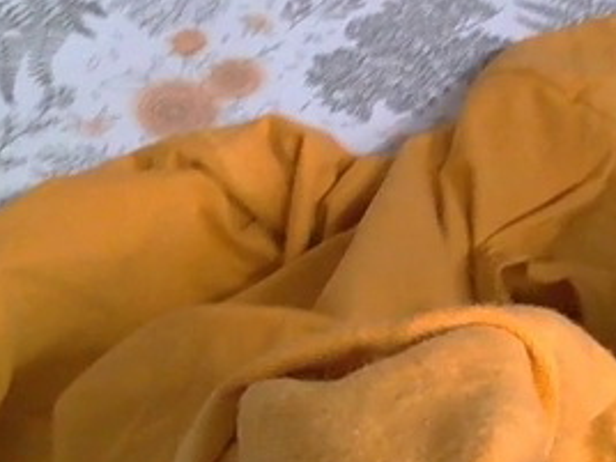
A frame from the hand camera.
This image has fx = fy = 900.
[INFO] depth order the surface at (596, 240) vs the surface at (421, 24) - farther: the surface at (421, 24)
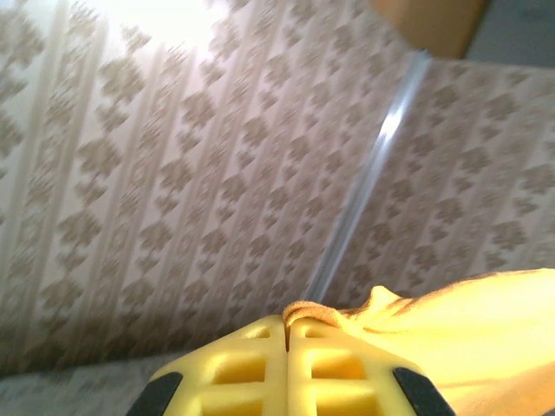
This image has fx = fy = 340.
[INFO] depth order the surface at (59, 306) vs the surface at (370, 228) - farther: the surface at (370, 228)
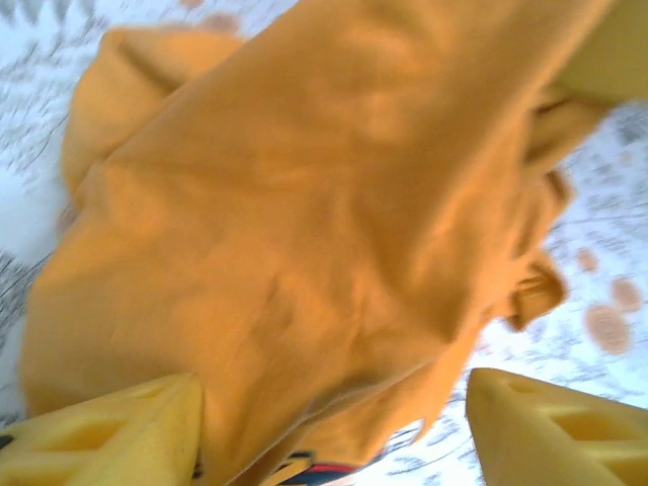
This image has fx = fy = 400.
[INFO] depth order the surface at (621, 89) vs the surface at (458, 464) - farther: the surface at (458, 464)
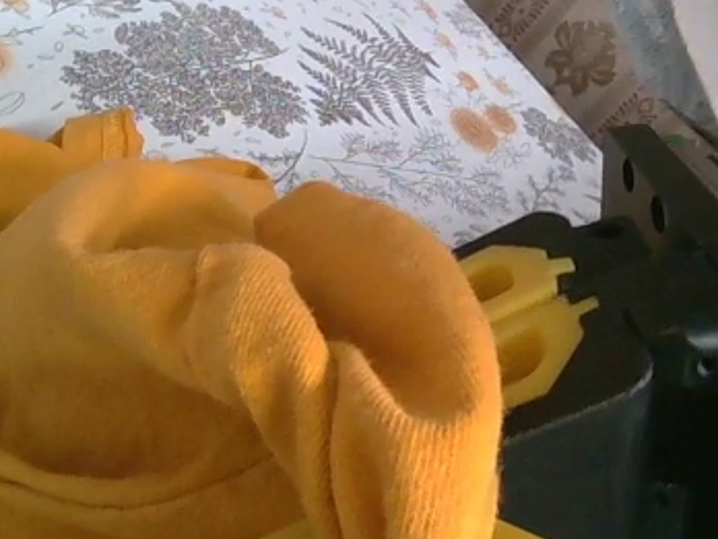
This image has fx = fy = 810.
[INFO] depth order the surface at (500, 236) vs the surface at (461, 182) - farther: the surface at (461, 182)
